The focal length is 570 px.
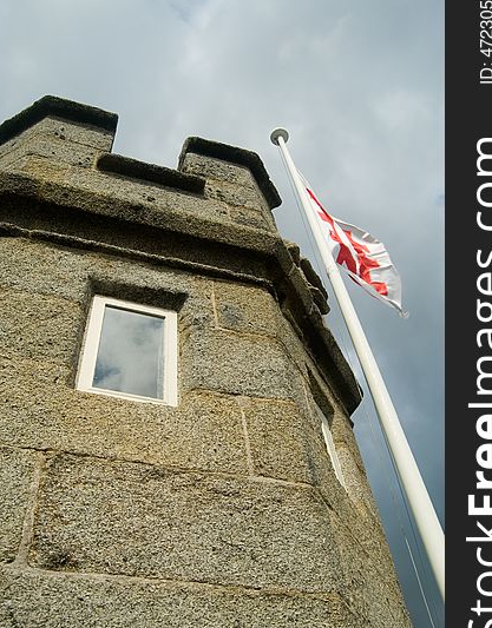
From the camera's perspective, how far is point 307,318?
4141 mm

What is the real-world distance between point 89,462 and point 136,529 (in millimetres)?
336

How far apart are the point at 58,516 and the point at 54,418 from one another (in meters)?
0.46

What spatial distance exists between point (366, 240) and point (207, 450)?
365 centimetres

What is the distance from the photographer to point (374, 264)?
5306mm

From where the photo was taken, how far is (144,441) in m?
2.41

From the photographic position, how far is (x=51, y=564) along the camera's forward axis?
189 centimetres

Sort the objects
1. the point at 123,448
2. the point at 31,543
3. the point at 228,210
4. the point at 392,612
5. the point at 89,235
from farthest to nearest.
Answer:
1. the point at 228,210
2. the point at 89,235
3. the point at 392,612
4. the point at 123,448
5. the point at 31,543

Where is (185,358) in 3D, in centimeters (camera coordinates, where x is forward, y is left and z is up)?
(296, 31, -23)

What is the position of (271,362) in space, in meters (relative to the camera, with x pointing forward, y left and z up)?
(3.08, -0.14, -0.26)

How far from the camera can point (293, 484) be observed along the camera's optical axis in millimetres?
2464

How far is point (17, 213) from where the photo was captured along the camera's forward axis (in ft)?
11.3

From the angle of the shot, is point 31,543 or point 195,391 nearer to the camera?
point 31,543

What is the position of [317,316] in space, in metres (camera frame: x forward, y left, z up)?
(4.25, -0.54, -0.02)

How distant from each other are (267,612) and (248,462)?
25.6 inches

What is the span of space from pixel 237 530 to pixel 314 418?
1102 millimetres

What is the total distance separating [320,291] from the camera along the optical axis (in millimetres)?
5400

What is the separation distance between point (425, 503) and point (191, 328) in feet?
4.98

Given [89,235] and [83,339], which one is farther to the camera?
[89,235]

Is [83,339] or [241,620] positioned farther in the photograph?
[83,339]

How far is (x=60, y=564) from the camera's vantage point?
1.90 metres

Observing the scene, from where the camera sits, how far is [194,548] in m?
2.09

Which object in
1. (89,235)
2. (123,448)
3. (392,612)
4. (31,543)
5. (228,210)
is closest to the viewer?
(31,543)
